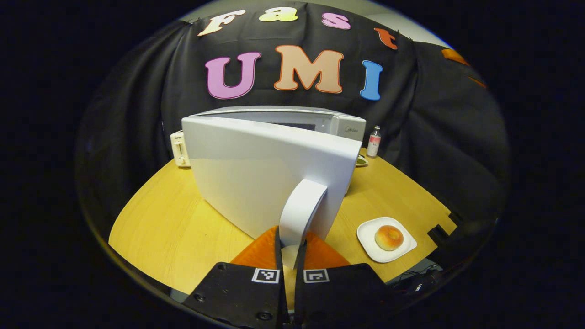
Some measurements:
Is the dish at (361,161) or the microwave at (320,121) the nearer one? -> microwave
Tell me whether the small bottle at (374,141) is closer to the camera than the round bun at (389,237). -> No.
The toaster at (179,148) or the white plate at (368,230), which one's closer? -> white plate
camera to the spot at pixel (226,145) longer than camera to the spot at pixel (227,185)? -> No.
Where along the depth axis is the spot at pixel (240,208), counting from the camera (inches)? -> 7.9
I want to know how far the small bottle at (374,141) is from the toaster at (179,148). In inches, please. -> 33.9
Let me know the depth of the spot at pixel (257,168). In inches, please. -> 5.5
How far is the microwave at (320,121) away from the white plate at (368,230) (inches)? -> 11.7
